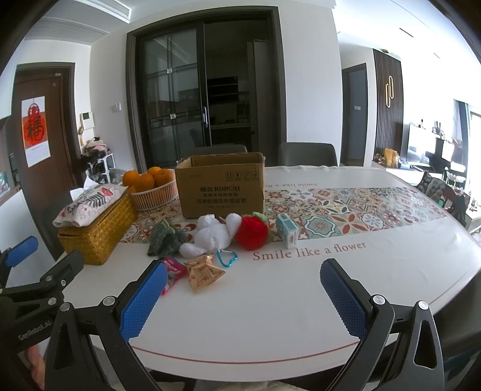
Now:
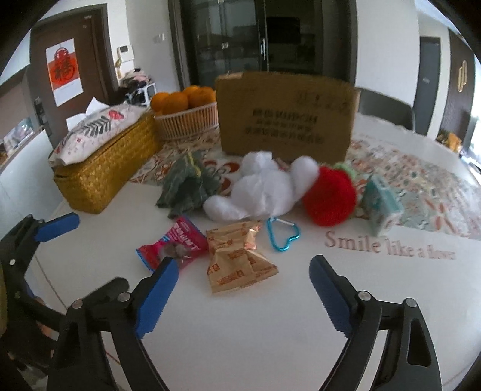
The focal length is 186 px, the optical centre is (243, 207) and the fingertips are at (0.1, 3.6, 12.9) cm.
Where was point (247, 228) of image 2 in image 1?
[206, 256]
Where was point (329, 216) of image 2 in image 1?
[251, 244]
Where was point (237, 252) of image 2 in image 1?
[202, 266]
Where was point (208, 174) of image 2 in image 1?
[178, 232]
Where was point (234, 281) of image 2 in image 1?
[204, 282]
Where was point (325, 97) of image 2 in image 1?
[242, 173]
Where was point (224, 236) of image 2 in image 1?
[194, 262]
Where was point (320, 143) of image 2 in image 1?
[244, 202]
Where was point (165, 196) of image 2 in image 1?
[153, 248]
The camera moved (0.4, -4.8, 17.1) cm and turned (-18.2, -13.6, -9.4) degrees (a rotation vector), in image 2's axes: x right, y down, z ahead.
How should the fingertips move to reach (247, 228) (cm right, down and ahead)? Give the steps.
Match in image 1: (206, 256)
Lens distortion: small
Without the rotation = (206, 256) rotated by (18.2, 13.6, 9.4) degrees = (249, 193)
Parallax in y = 193 − 228 = -35 px
Pixels from centre = 193 − 207 = -14 px
Depth = (focal length × move down − pixels from centre × move ahead) ÷ parallax = (186 × (-4.8) − (-14) × 17.1) ÷ (-35) = (-892.8 − (-239.4)) ÷ (-35) = -653.4 ÷ (-35) = 18.7 cm
Right of the camera = (x − centre x) × depth ÷ focal length = (247 − 243) × 18.7 ÷ 186 = 0.4 cm
Down from the camera = (y − centre y) × depth ÷ focal length = (228 − 207) × 18.7 ÷ 186 = 2.1 cm
From the fingertips = (right, down, depth) − fingertips = (0.4, 2.1, 18.7) − (0.1, 3.6, 12.9) = (0.3, -1.5, 5.8) cm
Between the fingers? no
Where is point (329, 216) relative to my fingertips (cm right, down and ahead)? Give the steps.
Match in image 1: (251, 244)
Lens distortion: too large to triangulate
Depth by eye ≈ 20.0 cm
Right of the camera ≈ 10.1 cm
Down from the camera ≈ 1.1 cm
From the fingertips = (right, down, depth) − fingertips = (10.1, 1.1, 20.0) − (0.1, 3.6, 12.9) = (10.0, -2.5, 7.1) cm
Between the fingers? no
